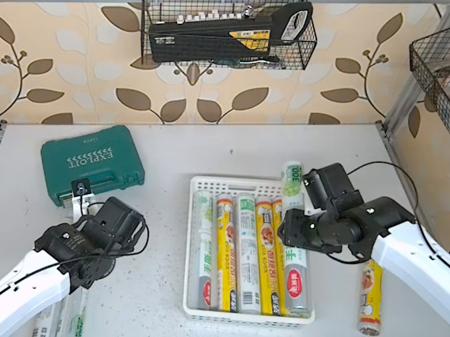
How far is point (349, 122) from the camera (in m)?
1.251
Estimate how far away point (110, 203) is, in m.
0.615
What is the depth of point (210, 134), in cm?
123.8
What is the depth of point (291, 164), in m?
0.879
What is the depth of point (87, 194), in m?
0.708
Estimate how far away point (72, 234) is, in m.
0.561
